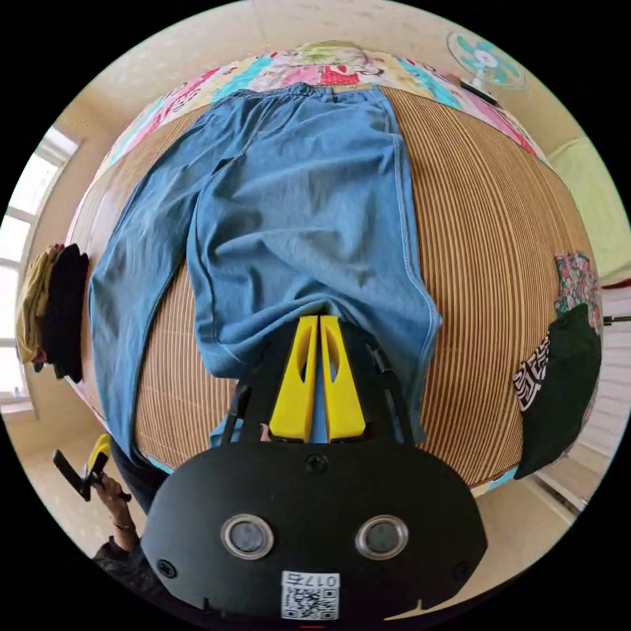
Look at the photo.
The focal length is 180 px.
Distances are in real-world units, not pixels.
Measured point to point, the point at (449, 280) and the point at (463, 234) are 2.4 inches apart.
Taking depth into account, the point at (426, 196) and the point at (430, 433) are 8.9 inches apart.
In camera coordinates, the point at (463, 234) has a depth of 5.4 inches.
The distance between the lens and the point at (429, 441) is 4.8 inches.
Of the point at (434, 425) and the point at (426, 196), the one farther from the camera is the point at (426, 196).
